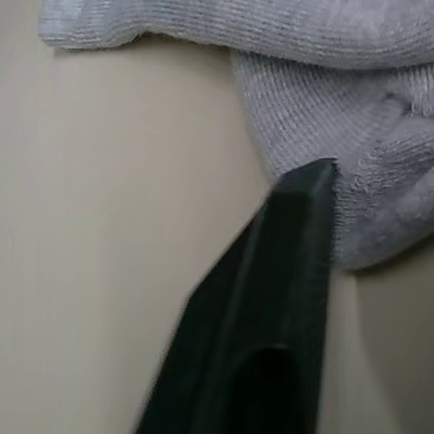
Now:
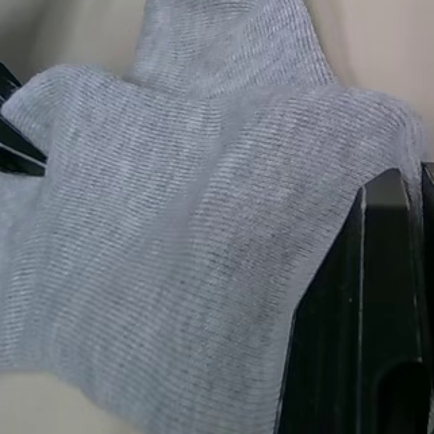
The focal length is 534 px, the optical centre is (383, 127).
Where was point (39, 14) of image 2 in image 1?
out of view
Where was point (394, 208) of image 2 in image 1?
on the gripper
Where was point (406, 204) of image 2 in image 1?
on the gripper
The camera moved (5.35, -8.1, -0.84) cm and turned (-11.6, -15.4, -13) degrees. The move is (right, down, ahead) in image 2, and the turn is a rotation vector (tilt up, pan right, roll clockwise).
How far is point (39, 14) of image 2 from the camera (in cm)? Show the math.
Match in image 1: out of view, so can't triangulate
Estimated depth ≈ 25.0 cm
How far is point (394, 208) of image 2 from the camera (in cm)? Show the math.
Match in image 1: it moves with the camera, so can't triangulate
Estimated depth ≈ 7.5 cm
